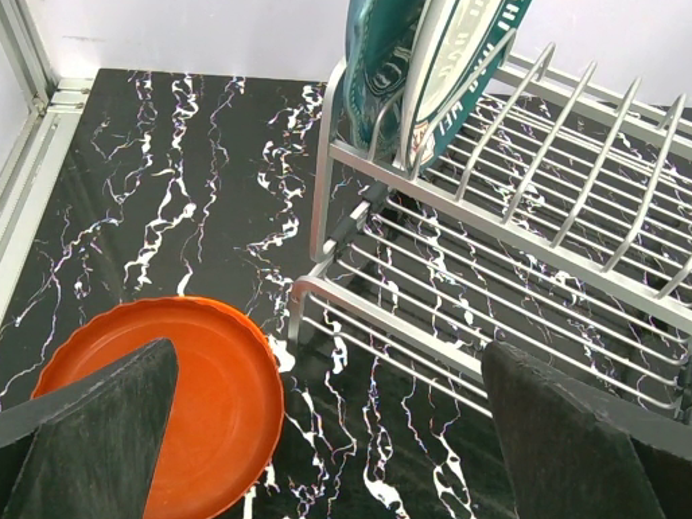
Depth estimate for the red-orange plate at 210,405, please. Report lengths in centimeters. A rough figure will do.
about 40 cm

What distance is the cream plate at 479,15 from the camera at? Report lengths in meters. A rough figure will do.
about 0.34 m

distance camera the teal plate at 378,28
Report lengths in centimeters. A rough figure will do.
about 24 cm

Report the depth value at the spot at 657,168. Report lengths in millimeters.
about 288 mm

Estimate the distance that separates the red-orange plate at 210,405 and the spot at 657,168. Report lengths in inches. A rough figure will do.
about 13 in

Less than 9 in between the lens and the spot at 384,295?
no

